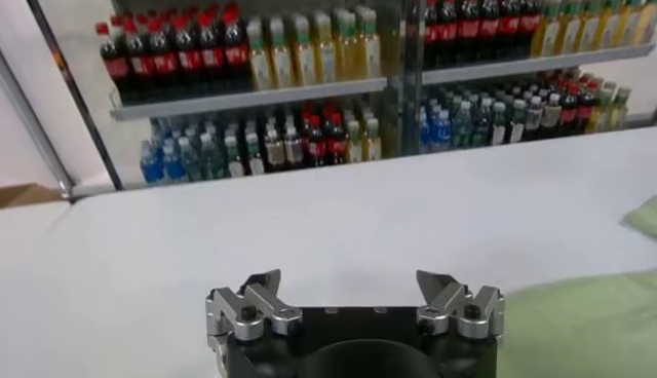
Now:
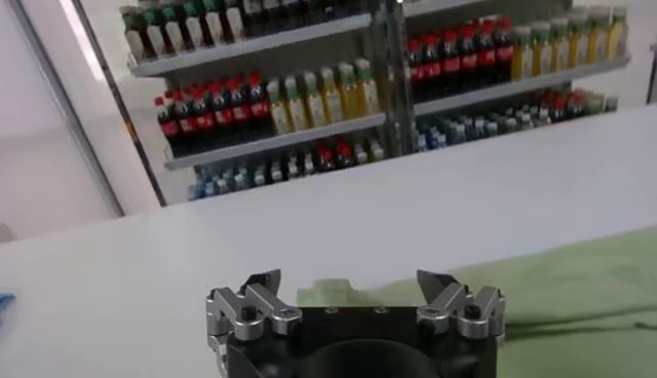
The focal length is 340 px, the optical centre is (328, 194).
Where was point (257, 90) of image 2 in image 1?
[234, 31]
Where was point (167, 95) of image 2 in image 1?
[115, 21]
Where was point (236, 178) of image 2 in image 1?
[202, 137]
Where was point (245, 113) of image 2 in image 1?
[218, 59]
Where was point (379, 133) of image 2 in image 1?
[372, 96]
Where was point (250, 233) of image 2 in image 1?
[236, 268]
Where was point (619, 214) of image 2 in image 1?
out of view
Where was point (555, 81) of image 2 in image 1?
[575, 63]
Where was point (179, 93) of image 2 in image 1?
[130, 22]
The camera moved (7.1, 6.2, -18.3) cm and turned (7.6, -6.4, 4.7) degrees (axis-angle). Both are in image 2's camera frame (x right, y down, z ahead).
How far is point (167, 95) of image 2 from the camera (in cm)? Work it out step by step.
Match in image 1: (115, 21)
Lens distortion: small
With the camera's turn undone = (115, 21) rotated by (-7.6, 6.4, -4.7) degrees = (164, 97)
Disparity in x = 164 - 167 = -3 px, too small to triangulate
Depth by eye: about 134.8 cm
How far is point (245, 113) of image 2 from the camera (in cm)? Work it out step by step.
Match in image 1: (218, 59)
Lens distortion: small
With the camera's turn undone = (218, 59) rotated by (-7.6, 6.4, -4.7) degrees = (254, 119)
Disparity in x = 254 - 245 = 9 px, too small to triangulate
Depth by eye: about 128.1 cm
